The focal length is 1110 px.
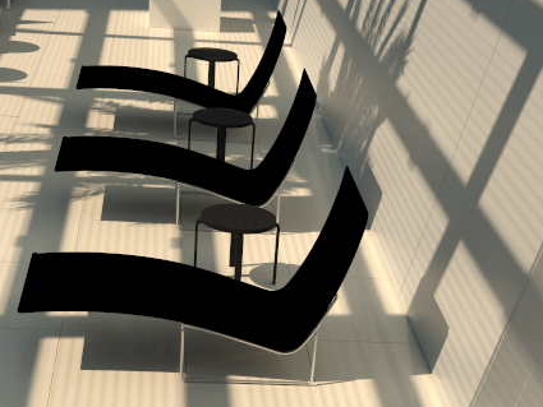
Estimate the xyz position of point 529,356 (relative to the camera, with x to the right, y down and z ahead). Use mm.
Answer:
(1504, 870, 6450)

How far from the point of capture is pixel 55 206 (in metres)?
9.75

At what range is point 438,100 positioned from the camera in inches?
351

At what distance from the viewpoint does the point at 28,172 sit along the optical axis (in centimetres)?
1050

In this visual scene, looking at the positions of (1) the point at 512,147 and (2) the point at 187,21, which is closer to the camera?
(1) the point at 512,147

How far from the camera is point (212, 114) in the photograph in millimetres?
10911

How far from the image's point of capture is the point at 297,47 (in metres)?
16.1

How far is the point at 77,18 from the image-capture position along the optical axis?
1705 cm

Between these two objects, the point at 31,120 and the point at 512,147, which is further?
the point at 31,120

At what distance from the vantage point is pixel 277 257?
9.07 metres

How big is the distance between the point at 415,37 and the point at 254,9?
914 centimetres

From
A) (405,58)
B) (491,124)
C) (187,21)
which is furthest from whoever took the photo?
(187,21)

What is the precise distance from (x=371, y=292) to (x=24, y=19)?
31.6ft

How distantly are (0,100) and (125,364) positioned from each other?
626 cm

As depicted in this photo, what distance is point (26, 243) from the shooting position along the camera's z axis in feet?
29.2

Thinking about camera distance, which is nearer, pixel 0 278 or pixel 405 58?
pixel 0 278

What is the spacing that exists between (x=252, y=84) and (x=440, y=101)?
154 inches

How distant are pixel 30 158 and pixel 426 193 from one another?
4125 millimetres

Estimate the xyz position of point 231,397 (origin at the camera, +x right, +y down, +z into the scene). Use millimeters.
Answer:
(-248, 1169, 6802)

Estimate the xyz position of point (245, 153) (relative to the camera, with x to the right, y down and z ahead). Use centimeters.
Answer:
(-25, -47, 1163)

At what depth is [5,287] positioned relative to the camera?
808 centimetres

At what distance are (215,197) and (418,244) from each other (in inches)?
98.8

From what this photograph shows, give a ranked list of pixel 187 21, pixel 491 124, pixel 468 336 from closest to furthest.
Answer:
1. pixel 468 336
2. pixel 491 124
3. pixel 187 21
